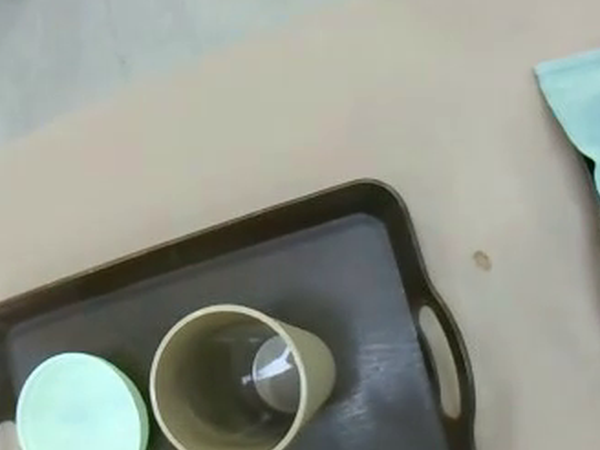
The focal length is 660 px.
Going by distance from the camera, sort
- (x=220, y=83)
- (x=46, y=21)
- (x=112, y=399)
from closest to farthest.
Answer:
(x=112, y=399), (x=220, y=83), (x=46, y=21)

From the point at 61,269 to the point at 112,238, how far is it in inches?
2.08

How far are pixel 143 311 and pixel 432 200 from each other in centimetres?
24.2

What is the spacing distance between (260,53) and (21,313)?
0.295 m

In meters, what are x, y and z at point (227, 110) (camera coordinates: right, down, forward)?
(-0.058, -0.093, 0.533)

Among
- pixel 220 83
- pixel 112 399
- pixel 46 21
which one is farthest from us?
pixel 46 21

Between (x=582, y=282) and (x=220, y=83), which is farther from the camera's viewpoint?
(x=220, y=83)

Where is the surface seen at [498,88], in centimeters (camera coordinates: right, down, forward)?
(15.6, -11.1, 50.7)

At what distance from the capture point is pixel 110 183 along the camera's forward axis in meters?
0.536

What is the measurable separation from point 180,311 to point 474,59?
308 mm

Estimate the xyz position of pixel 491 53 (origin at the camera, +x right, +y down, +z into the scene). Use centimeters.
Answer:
(15.3, -14.1, 51.2)

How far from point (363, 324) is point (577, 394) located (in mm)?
174

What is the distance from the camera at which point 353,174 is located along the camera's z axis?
0.511m

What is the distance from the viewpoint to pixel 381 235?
19.62 inches

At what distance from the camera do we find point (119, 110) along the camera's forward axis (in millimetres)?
546

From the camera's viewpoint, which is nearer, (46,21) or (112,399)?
(112,399)

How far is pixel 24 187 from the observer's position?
54.8 cm

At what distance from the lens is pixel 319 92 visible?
1.722 feet

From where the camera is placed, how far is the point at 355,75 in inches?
20.61

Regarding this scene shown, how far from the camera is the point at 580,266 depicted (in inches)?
18.80

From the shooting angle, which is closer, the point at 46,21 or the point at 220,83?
the point at 220,83

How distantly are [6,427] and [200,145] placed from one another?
293 mm

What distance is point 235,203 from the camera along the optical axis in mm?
519
